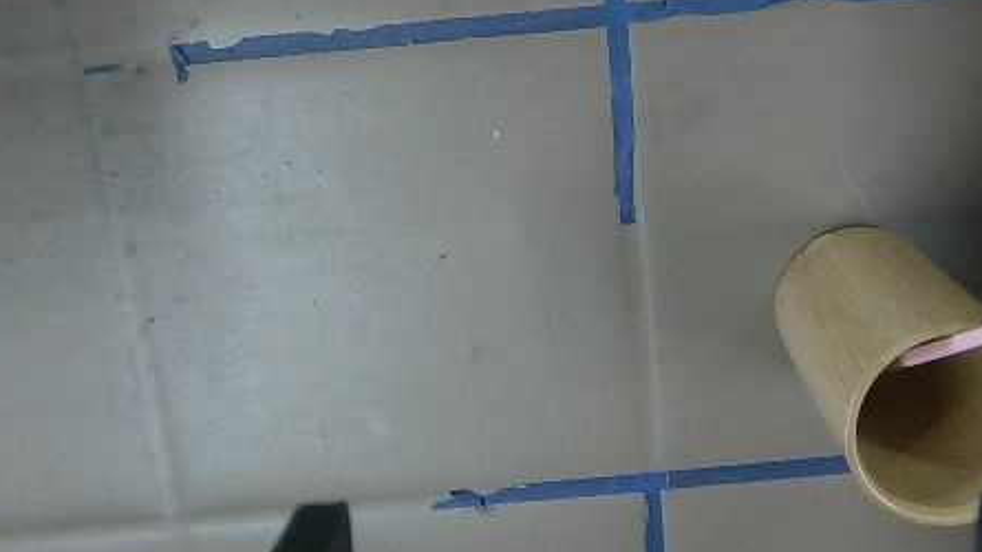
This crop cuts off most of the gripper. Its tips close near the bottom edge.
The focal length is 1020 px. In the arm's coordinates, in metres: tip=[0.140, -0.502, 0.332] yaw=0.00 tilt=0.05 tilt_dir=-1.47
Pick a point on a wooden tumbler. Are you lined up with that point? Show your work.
Wooden tumbler: pixel (943, 433)
Where the gripper would land: (606, 176)
Gap right in the image ≈ 0.141 m
Gap up in the image ≈ -0.103 m
Image right, in the arm's axes = (cos(yaw), sin(yaw)) = (cos(0.00), sin(0.00)) = (1.000, 0.000)
Image up, in the arm's axes = (-sin(yaw), cos(yaw)) = (0.000, 1.000)
Move = gap right × image right + gap up × image up = 0.141 × (1.000, 0.000) + (-0.103) × (0.000, 1.000) = (0.141, -0.103) m
Goal = tip + move = (0.140, -0.502) + (0.141, -0.103) = (0.281, -0.605) m
Length of the move = √(0.141² + (-0.103)²) = 0.175 m
Lined up (within 0.02 m)? 0.175 ≥ 0.02, so no
